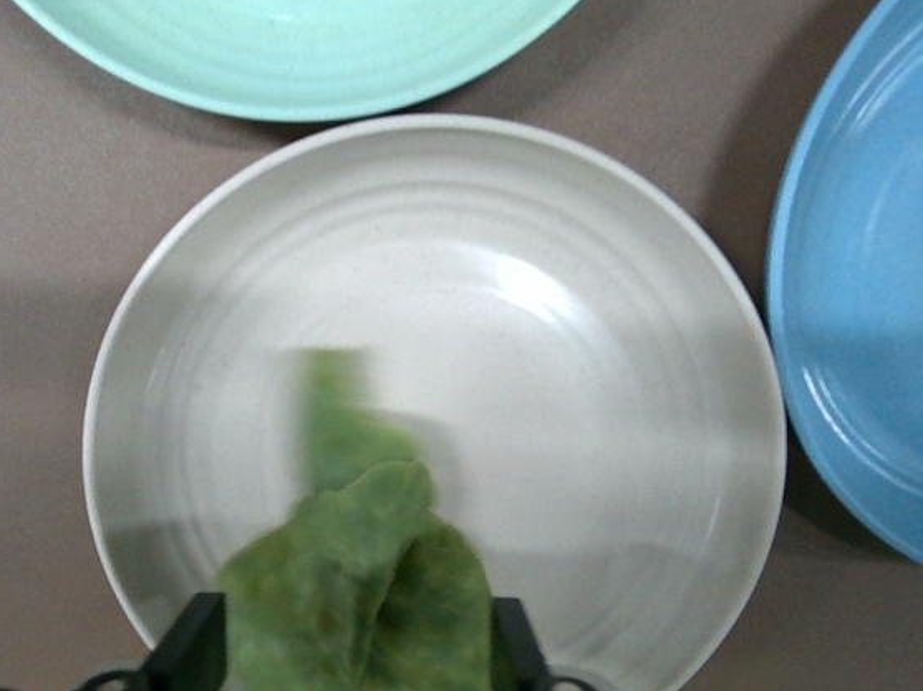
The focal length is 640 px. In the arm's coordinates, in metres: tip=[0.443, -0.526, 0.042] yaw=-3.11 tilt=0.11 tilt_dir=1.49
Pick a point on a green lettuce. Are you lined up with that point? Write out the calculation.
Green lettuce: at (362, 660)
Going straight down, the gripper lands at: (357, 642)
Offset right in the image ≈ 0.002 m
Offset up in the image ≈ 0.003 m
Image right, in the arm's axes = (cos(yaw), sin(yaw)) = (cos(-3.11), sin(-3.11)) = (-1.000, -0.032)
Image up, in the arm's axes = (-sin(yaw), cos(yaw)) = (0.032, -1.000)
Move = offset right × image right + offset up × image up = 0.002 × (-1.000, -0.032) + 0.003 × (0.032, -1.000) = (-0.002, -0.003) m
New position = tip + move = (0.443, -0.526) + (-0.002, -0.003) = (0.441, -0.529) m
Length of the move = √((-0.002)² + (-0.003)²) = 0.004 m
Lined up (within 0.02 m)? 0.004 < 0.02, so yes
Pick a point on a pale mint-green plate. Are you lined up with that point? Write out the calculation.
Pale mint-green plate: at (295, 45)
Going straight down, the gripper lands at: (357, 642)
Offset right in the image ≈ -0.014 m
Offset up in the image ≈ 0.152 m
Image right, in the arm's axes = (cos(yaw), sin(yaw)) = (cos(-3.11), sin(-3.11)) = (-1.000, -0.032)
Image up, in the arm's axes = (-sin(yaw), cos(yaw)) = (0.032, -1.000)
Move = offset right × image right + offset up × image up = -0.014 × (-1.000, -0.032) + 0.152 × (0.032, -1.000) = (0.019, -0.152) m
New position = tip + move = (0.443, -0.526) + (0.019, -0.152) = (0.462, -0.678) m
Length of the move = √(0.019² + (-0.152)²) = 0.153 m
Lined up (within 0.02 m)? 0.153 ≥ 0.02, so no
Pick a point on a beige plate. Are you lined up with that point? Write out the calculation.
Beige plate: at (575, 411)
Going straight down, the gripper lands at: (357, 642)
Offset right in the image ≈ 0.064 m
Offset up in the image ≈ 0.051 m
Image right, in the arm's axes = (cos(yaw), sin(yaw)) = (cos(-3.11), sin(-3.11)) = (-1.000, -0.032)
Image up, in the arm's axes = (-sin(yaw), cos(yaw)) = (0.032, -1.000)
Move = offset right × image right + offset up × image up = 0.064 × (-1.000, -0.032) + 0.051 × (0.032, -1.000) = (-0.062, -0.053) m
New position = tip + move = (0.443, -0.526) + (-0.062, -0.053) = (0.381, -0.579) m
Length of the move = √((-0.062)² + (-0.053)²) = 0.082 m
Lined up (within 0.02 m)? 0.082 ≥ 0.02, so no
